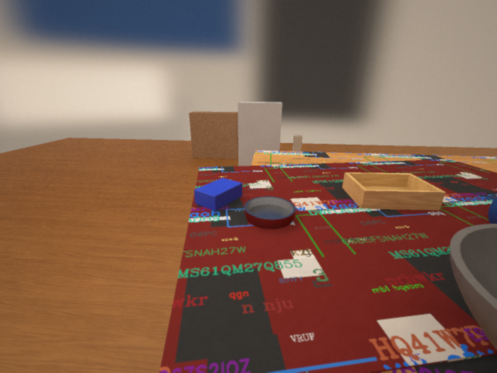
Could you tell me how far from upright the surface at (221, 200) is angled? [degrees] 0°.
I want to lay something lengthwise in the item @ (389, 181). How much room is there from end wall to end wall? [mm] 88 mm.
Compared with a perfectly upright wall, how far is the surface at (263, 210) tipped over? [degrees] 90°.
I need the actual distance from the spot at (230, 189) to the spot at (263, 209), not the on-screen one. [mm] 51 mm.
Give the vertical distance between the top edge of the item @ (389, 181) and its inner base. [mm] 20 mm.
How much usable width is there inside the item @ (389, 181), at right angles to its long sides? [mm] 62 mm.
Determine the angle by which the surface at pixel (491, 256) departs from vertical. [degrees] 31°.
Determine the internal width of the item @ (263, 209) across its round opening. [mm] 53 mm.
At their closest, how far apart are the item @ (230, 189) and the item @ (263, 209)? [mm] 31 mm.
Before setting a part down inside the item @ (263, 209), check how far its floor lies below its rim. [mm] 10 mm.
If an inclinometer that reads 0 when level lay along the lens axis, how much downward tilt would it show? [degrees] 22°.
